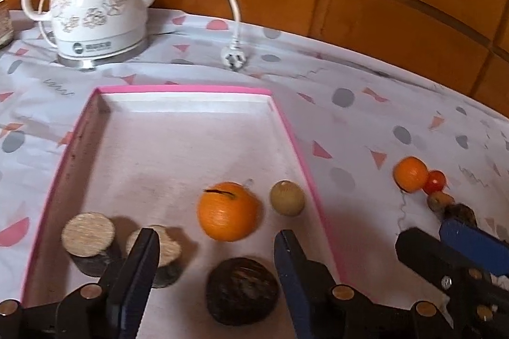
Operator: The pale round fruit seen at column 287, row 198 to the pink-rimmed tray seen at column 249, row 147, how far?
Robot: They're about 0.079 m apart.
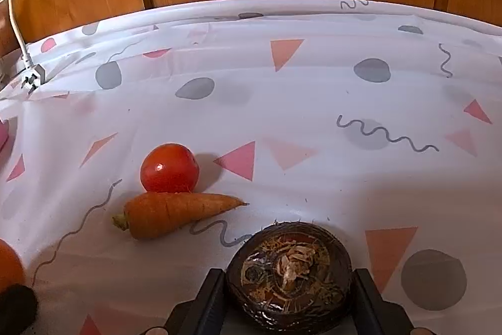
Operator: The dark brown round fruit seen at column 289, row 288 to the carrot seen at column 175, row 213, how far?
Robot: They're about 0.065 m apart.
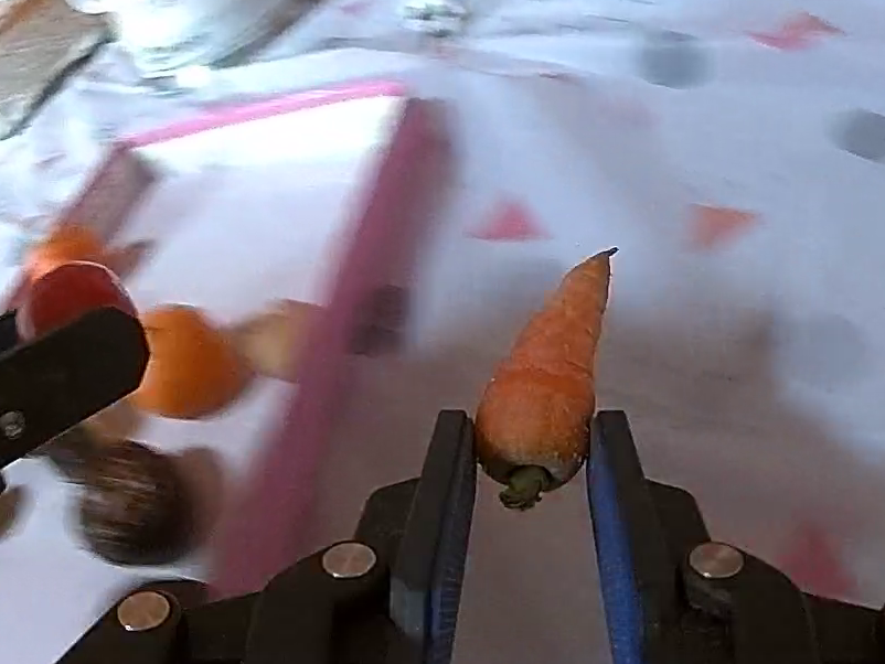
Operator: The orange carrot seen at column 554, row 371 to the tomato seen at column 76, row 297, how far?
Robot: They're about 0.103 m apart.
